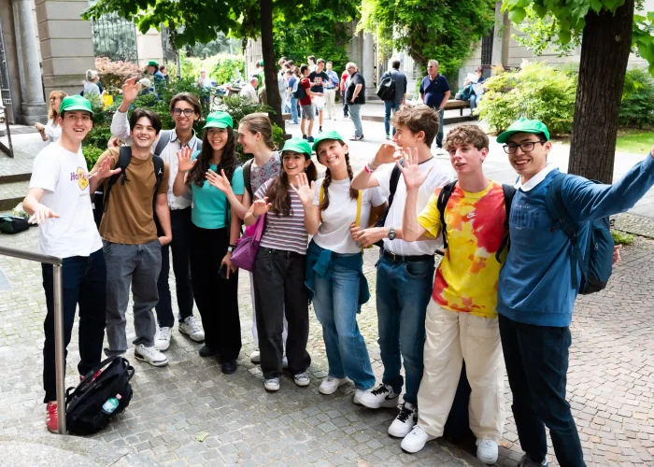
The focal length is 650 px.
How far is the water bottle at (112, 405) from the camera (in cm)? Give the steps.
Edge pixels: (118, 393), (105, 413)
True size ≈ 15.3 cm
Size in pixels = √((118 - 105)² + (413 - 393)²) = 24 px
Depth = focal length · true size / size in pixels = 650 · 15.3 / 24 = 414.4 cm
